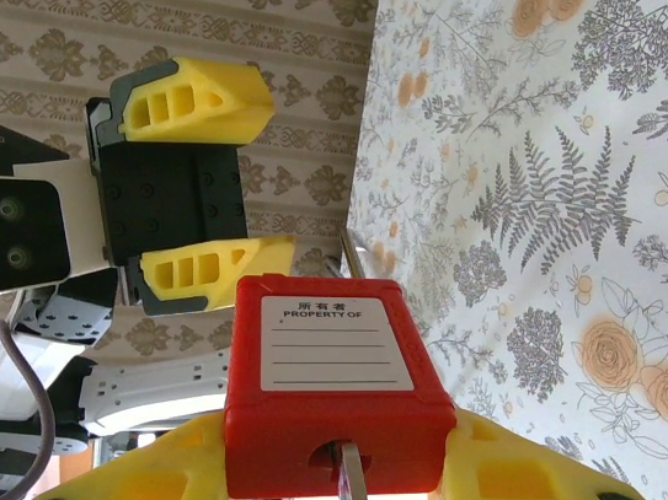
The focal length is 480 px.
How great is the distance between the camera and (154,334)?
78.0 cm

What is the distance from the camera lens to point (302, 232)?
817 mm

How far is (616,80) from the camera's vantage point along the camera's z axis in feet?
0.91

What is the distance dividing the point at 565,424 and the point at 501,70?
0.881 ft

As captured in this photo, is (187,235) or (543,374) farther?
(543,374)

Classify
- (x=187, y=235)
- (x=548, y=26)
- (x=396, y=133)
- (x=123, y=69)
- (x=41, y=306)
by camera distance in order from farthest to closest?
(x=123, y=69) → (x=396, y=133) → (x=548, y=26) → (x=41, y=306) → (x=187, y=235)

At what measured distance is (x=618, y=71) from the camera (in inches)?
10.99

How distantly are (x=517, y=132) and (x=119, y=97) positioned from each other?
284 mm

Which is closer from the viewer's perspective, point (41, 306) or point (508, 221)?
point (41, 306)

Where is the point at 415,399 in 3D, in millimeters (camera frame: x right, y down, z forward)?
(14, 25, 81)

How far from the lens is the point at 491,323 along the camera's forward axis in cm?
37.9

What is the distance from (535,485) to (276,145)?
73.5 centimetres

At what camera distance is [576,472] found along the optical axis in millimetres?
71

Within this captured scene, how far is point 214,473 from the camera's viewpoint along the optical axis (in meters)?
0.07

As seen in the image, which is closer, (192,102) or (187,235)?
(192,102)

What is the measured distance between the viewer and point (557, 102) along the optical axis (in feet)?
1.06

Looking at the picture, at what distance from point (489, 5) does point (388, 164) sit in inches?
8.87

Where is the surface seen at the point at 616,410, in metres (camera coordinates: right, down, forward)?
(0.156, 0.089, 0.264)

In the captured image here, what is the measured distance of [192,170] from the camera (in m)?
0.23

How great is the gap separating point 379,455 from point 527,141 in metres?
0.32

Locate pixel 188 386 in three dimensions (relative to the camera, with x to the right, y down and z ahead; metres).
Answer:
(-0.144, 0.135, 0.470)

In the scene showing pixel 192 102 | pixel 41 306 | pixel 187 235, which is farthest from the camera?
pixel 41 306

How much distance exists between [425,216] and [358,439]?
436mm
